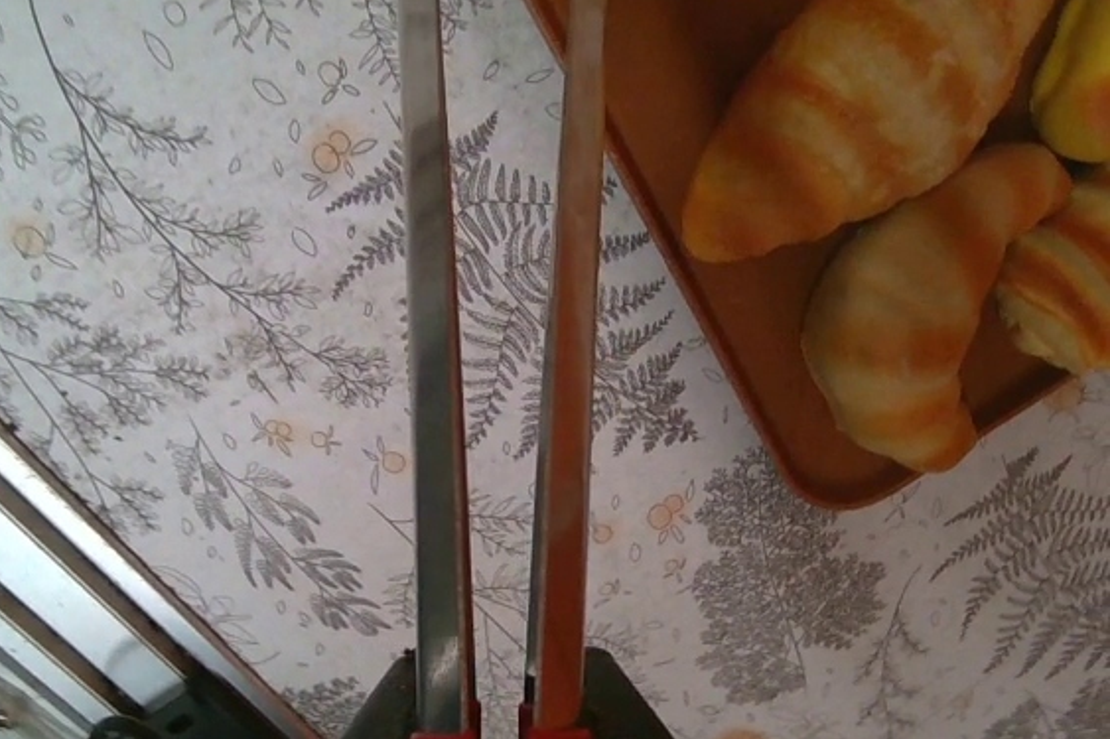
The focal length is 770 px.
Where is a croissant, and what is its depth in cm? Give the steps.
Position in the image: (876, 93)
Edges: (783, 32), (958, 163)
Size in the image = √((958 − 783)² + (163 − 32)²) = 219 px
Actual size ≈ 6.4 cm
Depth = focal length × actual size ÷ size in the image = 770 × 6.4 ÷ 219 = 22.5 cm
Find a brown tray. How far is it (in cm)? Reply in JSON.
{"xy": [696, 14], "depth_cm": 23.5}
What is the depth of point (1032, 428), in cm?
31.7
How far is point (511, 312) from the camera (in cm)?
26.4
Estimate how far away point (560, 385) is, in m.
0.08
